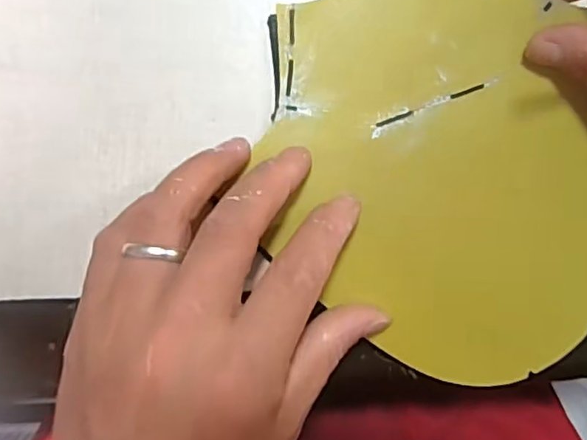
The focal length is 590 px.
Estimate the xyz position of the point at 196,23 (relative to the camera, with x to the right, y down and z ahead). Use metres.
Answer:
(-0.038, -0.082, 0.251)

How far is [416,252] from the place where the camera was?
0.251 m

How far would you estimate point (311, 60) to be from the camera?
24.4 centimetres

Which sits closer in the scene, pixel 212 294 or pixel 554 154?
pixel 212 294

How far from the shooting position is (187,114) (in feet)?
0.831

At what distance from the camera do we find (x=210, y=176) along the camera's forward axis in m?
0.226

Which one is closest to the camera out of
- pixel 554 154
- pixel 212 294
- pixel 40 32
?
pixel 212 294

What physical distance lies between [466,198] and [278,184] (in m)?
0.082

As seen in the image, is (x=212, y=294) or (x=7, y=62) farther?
(x=7, y=62)

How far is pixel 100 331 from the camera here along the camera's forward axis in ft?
0.703

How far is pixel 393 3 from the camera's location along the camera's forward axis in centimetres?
23.7

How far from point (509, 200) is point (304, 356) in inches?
4.14

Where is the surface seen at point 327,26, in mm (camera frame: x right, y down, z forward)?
(15, -81, 242)

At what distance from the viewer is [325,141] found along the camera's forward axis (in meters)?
0.245

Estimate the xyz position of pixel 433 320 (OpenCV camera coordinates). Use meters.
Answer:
(0.061, 0.042, 0.252)

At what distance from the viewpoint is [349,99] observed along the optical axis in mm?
243

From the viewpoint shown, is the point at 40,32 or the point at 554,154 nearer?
the point at 554,154

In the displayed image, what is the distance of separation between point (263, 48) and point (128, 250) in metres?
0.096

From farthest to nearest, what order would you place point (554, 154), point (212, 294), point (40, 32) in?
point (40, 32), point (554, 154), point (212, 294)

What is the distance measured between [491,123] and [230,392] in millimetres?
143

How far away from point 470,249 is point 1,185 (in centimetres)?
19.1

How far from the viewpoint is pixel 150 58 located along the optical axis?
0.832 ft
